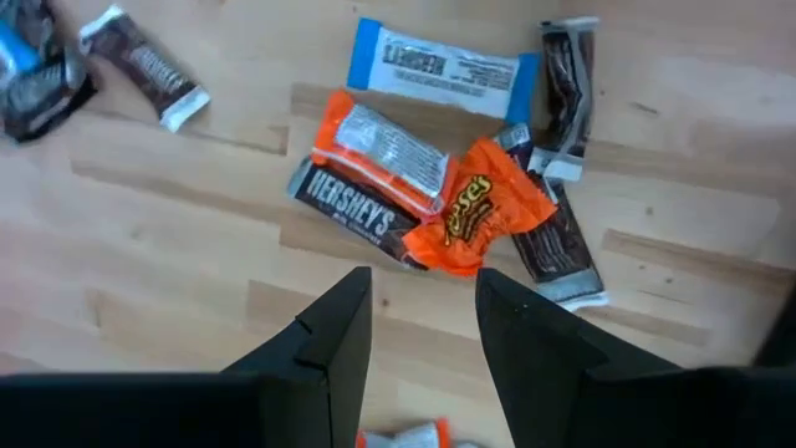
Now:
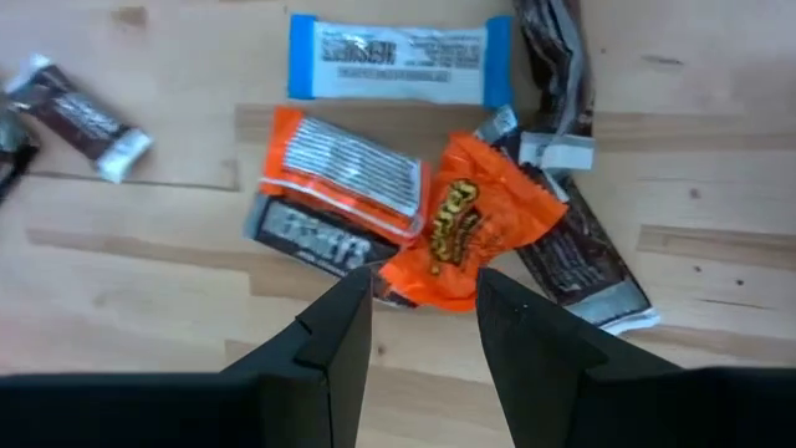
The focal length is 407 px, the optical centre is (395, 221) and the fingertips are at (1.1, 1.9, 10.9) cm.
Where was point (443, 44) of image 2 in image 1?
[483, 67]
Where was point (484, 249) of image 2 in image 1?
[490, 231]
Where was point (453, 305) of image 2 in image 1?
[457, 272]
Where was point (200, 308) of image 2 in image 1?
[231, 250]
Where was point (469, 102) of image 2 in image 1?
[495, 116]
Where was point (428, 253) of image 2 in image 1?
[443, 228]
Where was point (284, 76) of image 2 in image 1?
[344, 67]
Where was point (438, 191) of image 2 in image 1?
[459, 181]
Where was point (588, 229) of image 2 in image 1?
[569, 226]
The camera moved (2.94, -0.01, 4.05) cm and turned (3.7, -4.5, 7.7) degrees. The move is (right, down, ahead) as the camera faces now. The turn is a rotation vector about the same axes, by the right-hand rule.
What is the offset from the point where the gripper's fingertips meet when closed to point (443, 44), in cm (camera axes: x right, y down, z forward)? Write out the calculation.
Match in image 1: (483, 67)
Lens distortion: small
Corrected for the turn = (483, 67) rotated by (-3.7, 4.5, -7.7) degrees = (495, 81)
Shift in x = 495 - 443 = 52 px
Pixels from centre = 495 - 395 = 100 px
Depth = (focal length × move right - pixels from centre × move ahead) / shift = (407 × 2.94 - 100 × 4.05) / 52 = (1196.58 - 405) / 52 = 791.58 / 52 = 15.2 cm
Right of the camera = (x - centre x) × depth / focal length = (443 - 395) × 15.2 / 407 = 1.8 cm
Down from the camera = (y - centre y) × depth / focal length = (44 - 221) × 15.2 / 407 = -6.6 cm
Offset = (right, down, depth) - fingertips = (1.8, -6.6, 15.2) - (1.1, 1.9, 10.9) = (0.7, -8.5, 4.3) cm
Would closing now pinch that exact spot? no
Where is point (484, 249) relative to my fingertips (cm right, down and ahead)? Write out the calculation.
Match in image 1: (490, 231)
Lens distortion: small
Corrected for the turn = (490, 231) rotated by (-3.7, 4.5, -7.7) degrees = (527, 242)
Shift in x = 527 - 484 = 43 px
Pixels from centre = 527 - 395 = 132 px
Depth = (focal length × move right - pixels from centre × move ahead) / shift = (407 × 2.94 - 132 × 4.05) / 43 = (1196.58 - 534.6) / 43 = 661.98 / 43 = 15.4 cm
Right of the camera = (x - centre x) × depth / focal length = (484 - 395) × 15.4 / 407 = 3.4 cm
Down from the camera = (y - centre y) × depth / focal length = (249 - 221) × 15.4 / 407 = 1.1 cm
Offset = (right, down, depth) - fingertips = (3.4, 1.1, 15.4) - (1.1, 1.9, 10.9) = (2.3, -0.8, 4.5) cm
Would closing now pinch that exact spot? no
